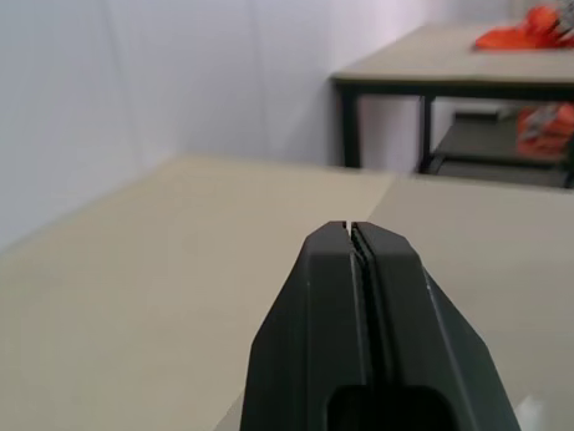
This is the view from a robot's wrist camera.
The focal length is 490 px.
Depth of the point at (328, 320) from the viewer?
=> About 6.5 cm from the camera.
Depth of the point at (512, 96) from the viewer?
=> About 98.3 cm from the camera.
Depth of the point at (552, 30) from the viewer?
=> About 113.6 cm from the camera.
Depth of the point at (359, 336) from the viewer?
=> About 6.3 cm from the camera.
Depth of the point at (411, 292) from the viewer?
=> About 6.9 cm from the camera.
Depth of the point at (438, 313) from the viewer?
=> About 6.7 cm from the camera.
